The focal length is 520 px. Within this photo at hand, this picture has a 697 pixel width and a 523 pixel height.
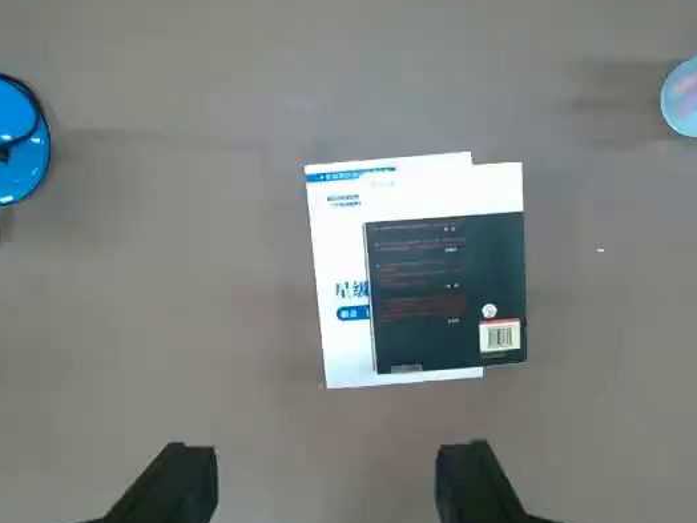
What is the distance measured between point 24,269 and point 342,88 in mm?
422

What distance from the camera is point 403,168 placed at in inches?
20.74

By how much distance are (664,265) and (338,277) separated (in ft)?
1.21

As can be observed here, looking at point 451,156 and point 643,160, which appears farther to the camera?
point 643,160

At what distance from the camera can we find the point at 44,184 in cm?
59.4

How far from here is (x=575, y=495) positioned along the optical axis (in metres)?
0.60

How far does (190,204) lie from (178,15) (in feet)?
0.66

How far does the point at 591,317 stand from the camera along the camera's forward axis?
22.82 inches

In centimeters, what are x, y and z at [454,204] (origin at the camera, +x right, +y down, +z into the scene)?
(10.8, -5.8, 52.5)

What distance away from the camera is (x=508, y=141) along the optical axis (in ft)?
1.85

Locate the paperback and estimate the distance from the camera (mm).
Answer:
[446, 293], 528 mm

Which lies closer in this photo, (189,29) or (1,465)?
(189,29)

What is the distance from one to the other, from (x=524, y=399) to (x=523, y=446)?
5.9 cm

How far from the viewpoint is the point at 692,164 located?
55.6 cm

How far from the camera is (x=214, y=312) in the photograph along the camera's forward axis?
601 millimetres

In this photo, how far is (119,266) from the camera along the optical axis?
23.65 inches

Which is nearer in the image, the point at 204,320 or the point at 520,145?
the point at 520,145

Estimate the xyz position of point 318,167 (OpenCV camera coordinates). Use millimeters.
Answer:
(-30, -96, 532)
